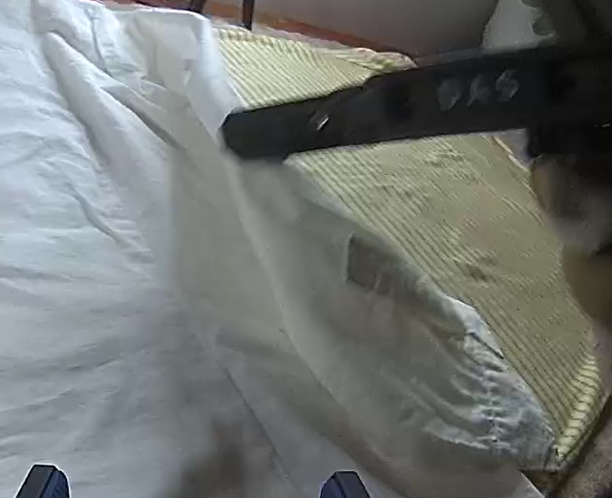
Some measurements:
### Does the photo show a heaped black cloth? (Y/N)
N

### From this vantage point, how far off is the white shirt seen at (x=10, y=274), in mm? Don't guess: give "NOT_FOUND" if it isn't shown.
211

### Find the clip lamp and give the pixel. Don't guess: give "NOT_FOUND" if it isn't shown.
NOT_FOUND

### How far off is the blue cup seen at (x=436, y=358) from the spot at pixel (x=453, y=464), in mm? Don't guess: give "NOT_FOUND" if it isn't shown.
NOT_FOUND

